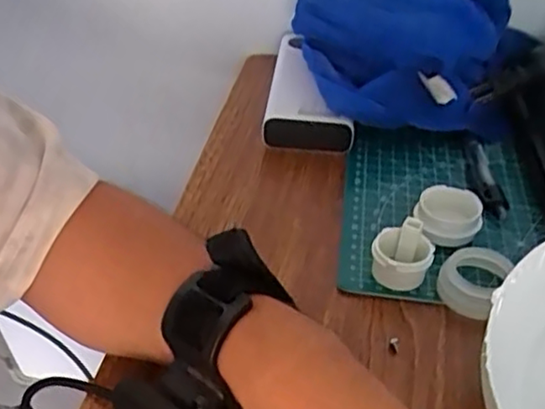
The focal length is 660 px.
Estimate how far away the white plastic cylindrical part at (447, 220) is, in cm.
41.0
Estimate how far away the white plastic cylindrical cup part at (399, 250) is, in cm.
38.2
